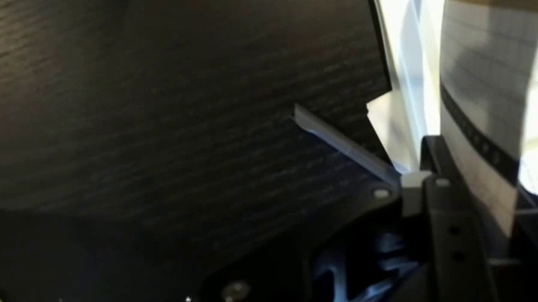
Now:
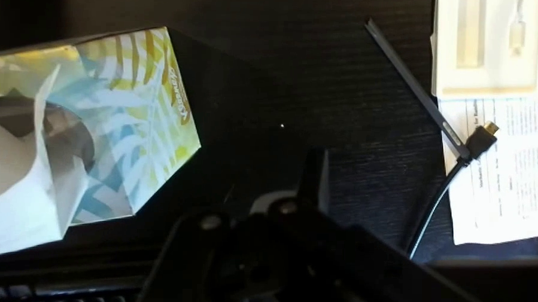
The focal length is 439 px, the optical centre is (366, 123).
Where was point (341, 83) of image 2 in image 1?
[267, 204]
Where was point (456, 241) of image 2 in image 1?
out of view
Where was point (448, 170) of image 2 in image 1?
hidden
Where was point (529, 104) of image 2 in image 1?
out of view
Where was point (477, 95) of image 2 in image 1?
hidden
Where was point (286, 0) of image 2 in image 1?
[135, 99]
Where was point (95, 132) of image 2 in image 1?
out of view
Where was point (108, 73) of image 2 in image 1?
out of view
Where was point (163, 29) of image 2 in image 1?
out of view
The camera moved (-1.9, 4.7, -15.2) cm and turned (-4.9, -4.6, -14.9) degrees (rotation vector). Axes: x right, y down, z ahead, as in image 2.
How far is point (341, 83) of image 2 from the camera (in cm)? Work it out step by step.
In image 1: (267, 204)
Lens distortion: small
Without the rotation = (267, 204) rotated by (4.9, 4.6, 14.9) degrees = (292, 142)
Parallax in y = 142 - 83 = 59 px
Pixels from centre = 142 - 123 = 19 px
Depth = (focal length * move down - pixels from centre * move ahead) / parallax = (439 * 4.7 - 19 * (-15.2)) / 59 = (2063.3 - (-288.8)) / 59 = 2352.1 / 59 = 39.9 cm
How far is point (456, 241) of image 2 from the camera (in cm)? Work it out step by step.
In image 1: out of view, so can't triangulate
Depth by eye ≈ 44.7 cm
